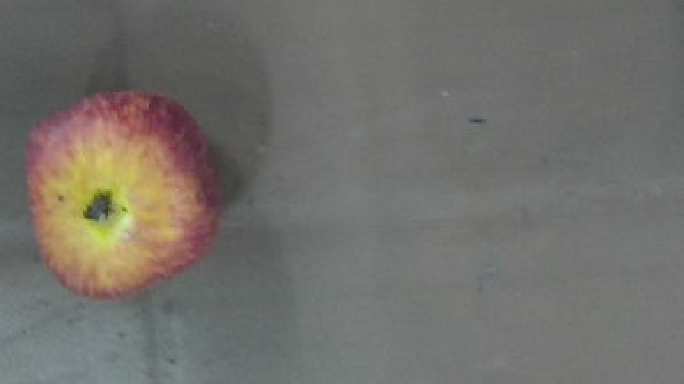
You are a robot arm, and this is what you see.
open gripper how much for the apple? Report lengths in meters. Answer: approx. 0.061 m
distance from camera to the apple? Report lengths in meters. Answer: approx. 0.256 m
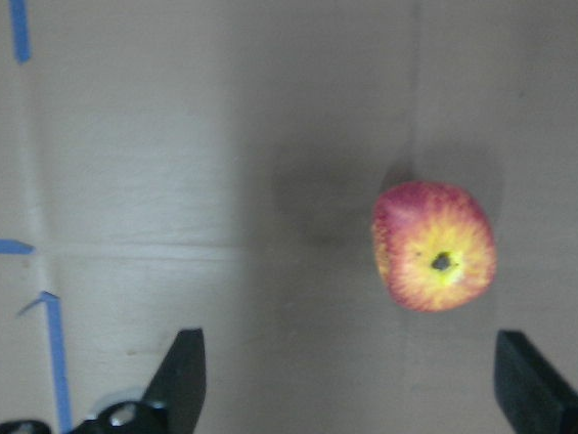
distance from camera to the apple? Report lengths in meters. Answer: approx. 0.237 m
